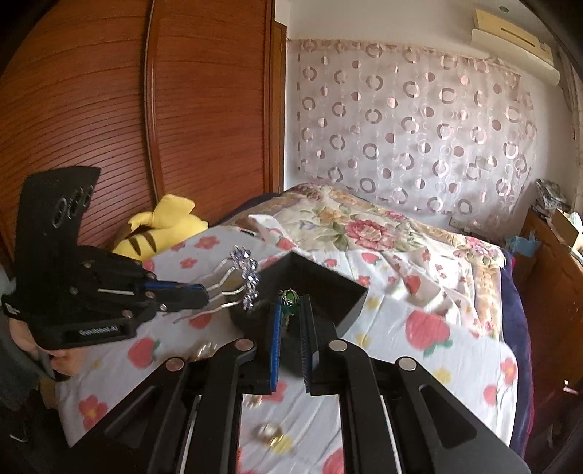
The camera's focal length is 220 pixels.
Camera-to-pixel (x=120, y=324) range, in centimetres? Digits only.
10.3
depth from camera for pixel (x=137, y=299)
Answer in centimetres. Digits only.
12.8
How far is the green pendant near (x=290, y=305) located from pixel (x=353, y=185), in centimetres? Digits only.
207.4
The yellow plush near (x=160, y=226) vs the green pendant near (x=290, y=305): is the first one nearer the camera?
no
